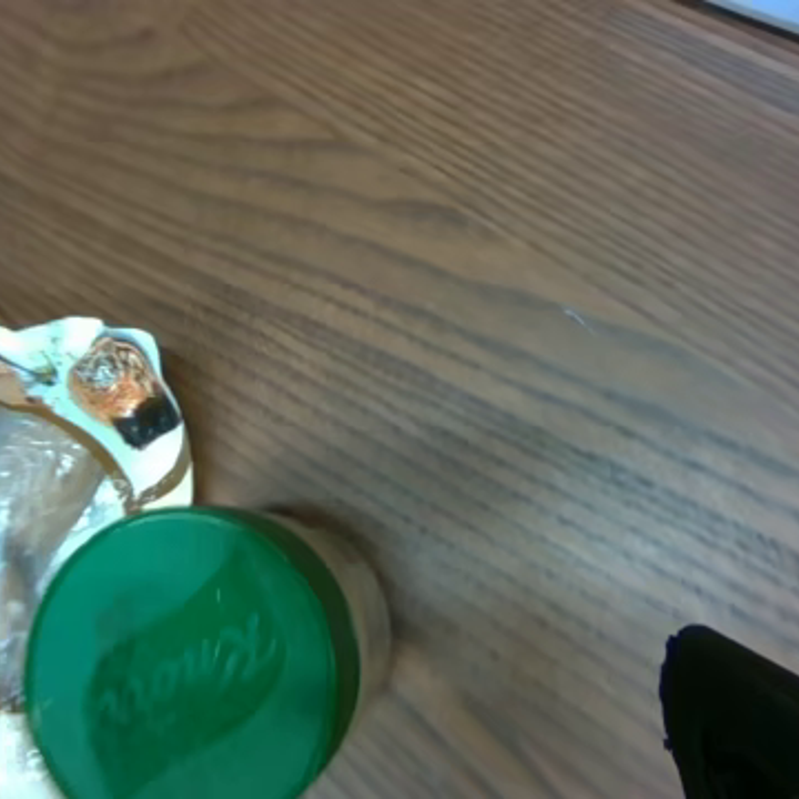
Which way to the green-lidded jar at (209, 653) from the tool tip, left or right?

left

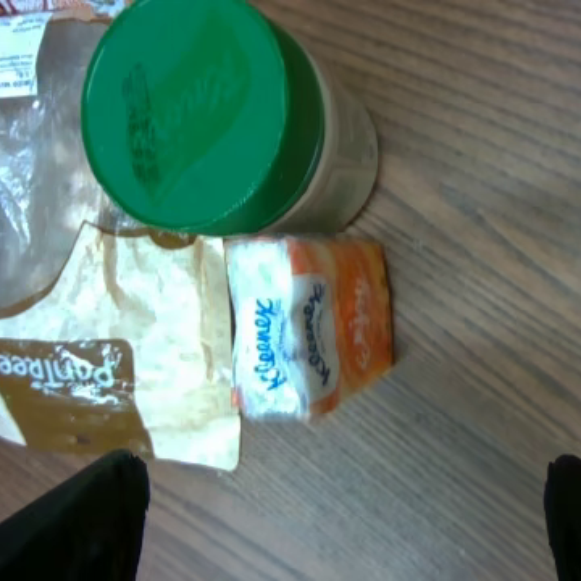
Which way to the green-lidded jar at (229, 139) from the tool tip, left or right?

left

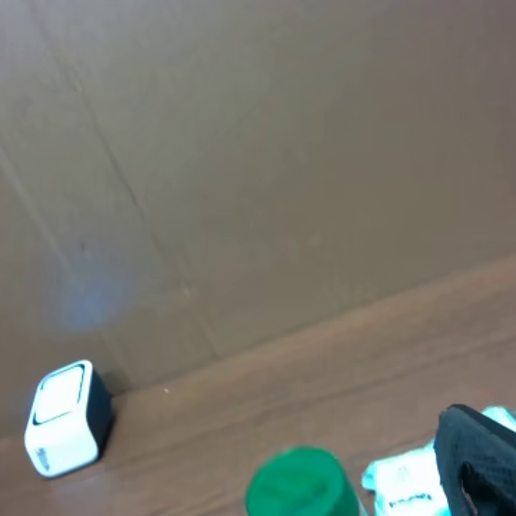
Which way to the green-lidded jar at (300, 486) from the tool tip, left or right?

right

